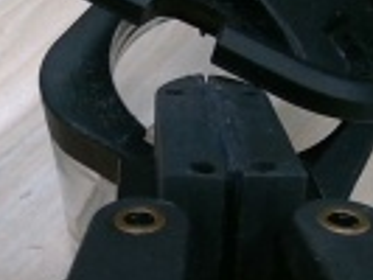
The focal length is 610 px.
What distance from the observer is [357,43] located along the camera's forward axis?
128mm

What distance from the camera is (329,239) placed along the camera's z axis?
0.233ft

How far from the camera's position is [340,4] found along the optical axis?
0.448 ft

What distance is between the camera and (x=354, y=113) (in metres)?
0.120

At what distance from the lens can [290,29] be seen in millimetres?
126

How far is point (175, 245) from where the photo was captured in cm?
6.9

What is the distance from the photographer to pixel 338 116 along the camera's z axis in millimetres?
120

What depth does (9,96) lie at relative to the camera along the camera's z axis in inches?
9.13
